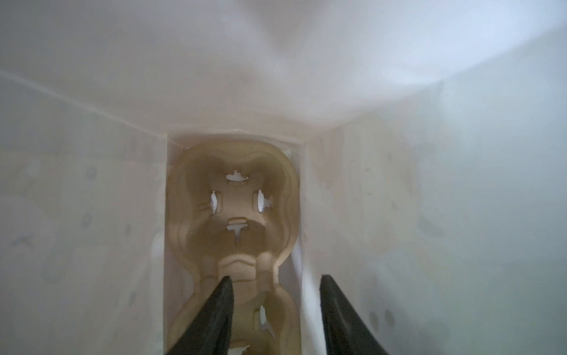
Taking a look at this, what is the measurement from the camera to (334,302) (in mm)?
77

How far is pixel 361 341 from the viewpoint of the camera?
0.197 feet

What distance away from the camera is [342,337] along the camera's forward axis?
0.07 metres

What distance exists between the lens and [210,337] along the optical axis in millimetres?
67

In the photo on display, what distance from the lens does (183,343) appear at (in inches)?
2.44
